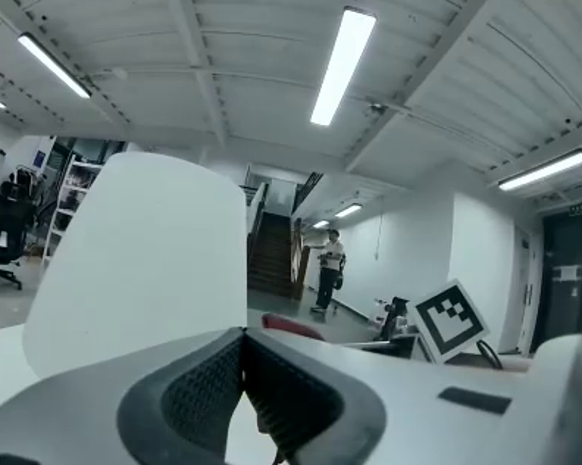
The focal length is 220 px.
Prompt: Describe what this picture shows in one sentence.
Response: A wide-angle view from a gripper over a white surface shows an indoor workspace with ceiling lights, a staircase, a standing person and a black-and-white square marker.

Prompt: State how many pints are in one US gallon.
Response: Eight pints

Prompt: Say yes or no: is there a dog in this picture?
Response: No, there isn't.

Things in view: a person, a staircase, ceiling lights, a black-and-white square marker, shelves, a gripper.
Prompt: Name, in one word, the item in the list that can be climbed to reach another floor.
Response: Staircase

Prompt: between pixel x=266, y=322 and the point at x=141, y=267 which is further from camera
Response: pixel x=266, y=322

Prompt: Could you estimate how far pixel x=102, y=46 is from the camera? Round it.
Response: 1.4 m

